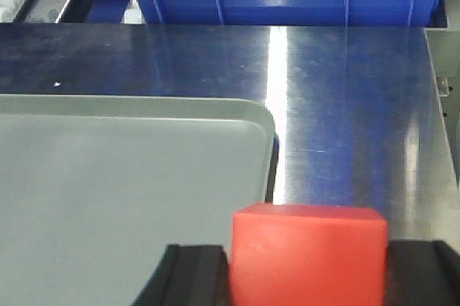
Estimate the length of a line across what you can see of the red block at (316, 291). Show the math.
True span ≈ 3.0 cm
Edge pixels: (231, 289), (382, 294)
Span in pixels = √((382 - 231)² + (294 - 289)²) = 151 px
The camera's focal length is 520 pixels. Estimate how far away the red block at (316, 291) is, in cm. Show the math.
Depth = focal length × true span / span in pixels = 520 × 3.0 / 151 = 10.3 cm
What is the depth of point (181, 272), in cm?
9.9
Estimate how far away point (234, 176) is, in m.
0.39
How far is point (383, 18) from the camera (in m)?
0.56
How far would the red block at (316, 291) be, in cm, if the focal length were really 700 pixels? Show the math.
Depth = focal length × true span / span in pixels = 700 × 3.0 / 151 = 13.9 cm
